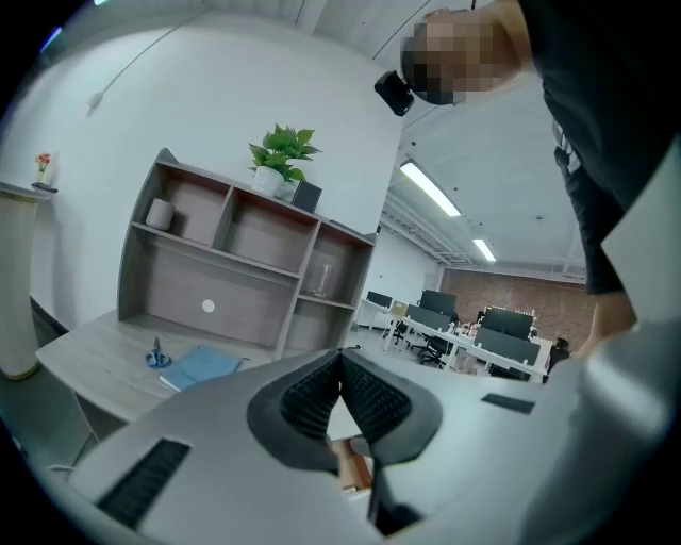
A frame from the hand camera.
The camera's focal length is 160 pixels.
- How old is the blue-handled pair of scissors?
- I can't tell the age of the scissors from a photo.
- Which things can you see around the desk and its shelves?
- I can see scissors, a folded blue item, a grey cup-like object, a clear glass, a leafy green plant in a white pot and a small dark box-like object.
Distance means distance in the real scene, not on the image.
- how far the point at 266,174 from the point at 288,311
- 0.48 meters
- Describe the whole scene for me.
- A gripper is in front of a light wooden desk with a shelf unit against a white wall, in what looks like an office. A person in dark clothes leans in at the upper right, with their face blurred out. Behind them are more desks with dark screens or panels, ceiling lights and a brick wall.
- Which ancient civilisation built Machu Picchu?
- The Inca
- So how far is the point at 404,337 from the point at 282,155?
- 3.70 meters
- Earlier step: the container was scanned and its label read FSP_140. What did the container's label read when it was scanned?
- The label read FSP_140.
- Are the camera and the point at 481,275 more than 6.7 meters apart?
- no
